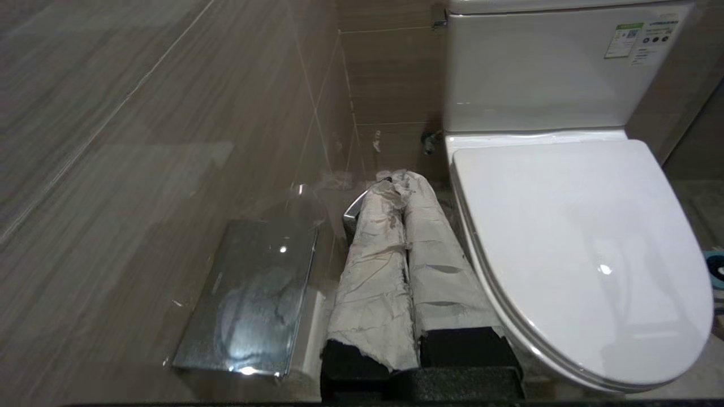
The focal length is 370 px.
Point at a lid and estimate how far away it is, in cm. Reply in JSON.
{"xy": [577, 249], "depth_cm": 62.2}
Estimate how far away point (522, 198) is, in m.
0.706
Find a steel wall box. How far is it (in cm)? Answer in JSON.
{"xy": [249, 294], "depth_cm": 35.5}
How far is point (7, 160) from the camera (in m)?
0.188
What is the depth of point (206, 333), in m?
0.331
